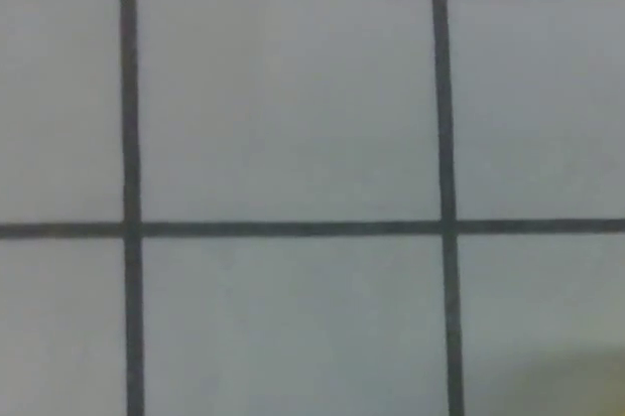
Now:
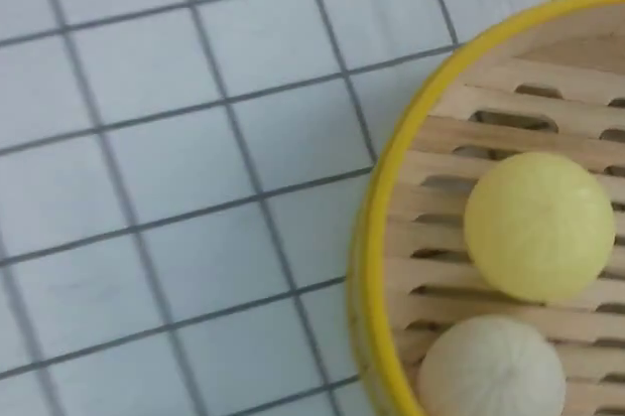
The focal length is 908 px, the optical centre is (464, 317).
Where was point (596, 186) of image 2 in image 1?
out of view
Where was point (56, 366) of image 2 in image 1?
out of view
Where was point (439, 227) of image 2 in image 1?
out of view
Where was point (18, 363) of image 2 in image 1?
out of view
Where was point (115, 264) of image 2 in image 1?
out of view
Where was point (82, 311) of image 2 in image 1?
out of view
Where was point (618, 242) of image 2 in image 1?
out of view
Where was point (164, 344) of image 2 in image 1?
out of view
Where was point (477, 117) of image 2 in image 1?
out of view
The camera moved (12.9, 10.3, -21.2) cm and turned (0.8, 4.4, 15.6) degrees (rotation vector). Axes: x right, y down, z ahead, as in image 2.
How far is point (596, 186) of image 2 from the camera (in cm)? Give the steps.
Match in image 1: out of view, so can't triangulate
Depth ≈ 32.6 cm
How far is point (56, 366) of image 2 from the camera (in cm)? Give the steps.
Match in image 1: out of view, so can't triangulate
Depth ≈ 34.3 cm
